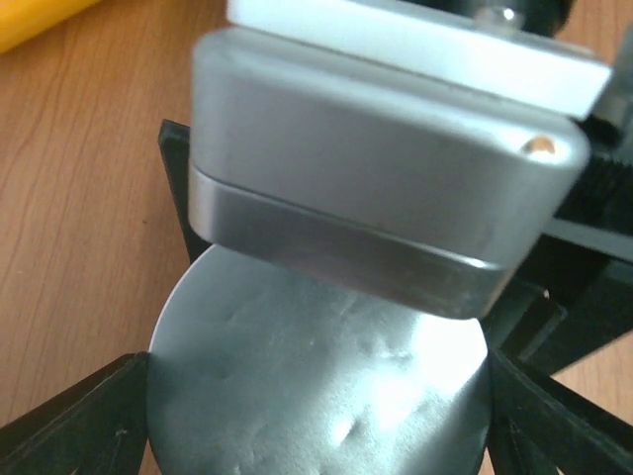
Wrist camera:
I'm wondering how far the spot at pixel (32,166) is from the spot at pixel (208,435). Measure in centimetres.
17
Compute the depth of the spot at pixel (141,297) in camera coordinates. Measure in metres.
0.17
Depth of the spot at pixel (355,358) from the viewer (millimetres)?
88
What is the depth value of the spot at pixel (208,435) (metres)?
0.09
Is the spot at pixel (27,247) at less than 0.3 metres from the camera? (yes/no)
Yes.
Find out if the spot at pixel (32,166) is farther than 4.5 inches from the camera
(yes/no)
Yes.
